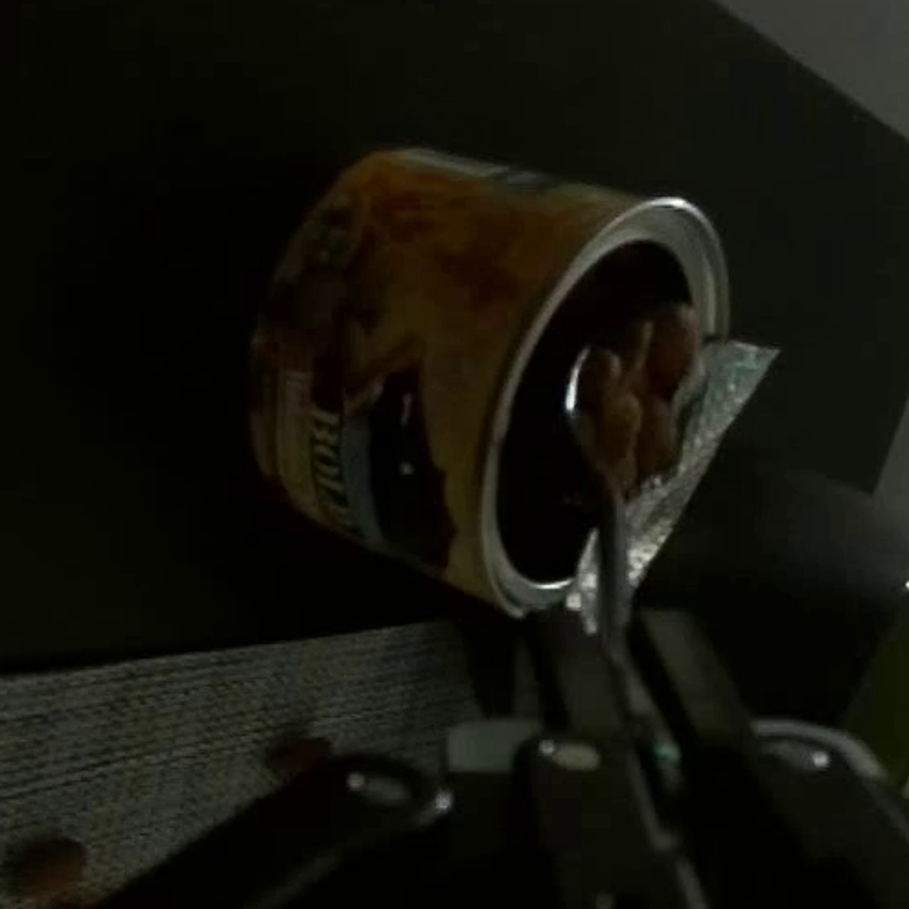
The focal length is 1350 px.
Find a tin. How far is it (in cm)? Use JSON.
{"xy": [392, 365], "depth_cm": 23.5}
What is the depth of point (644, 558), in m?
0.297
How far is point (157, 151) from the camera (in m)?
0.231
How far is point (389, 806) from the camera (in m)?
0.116
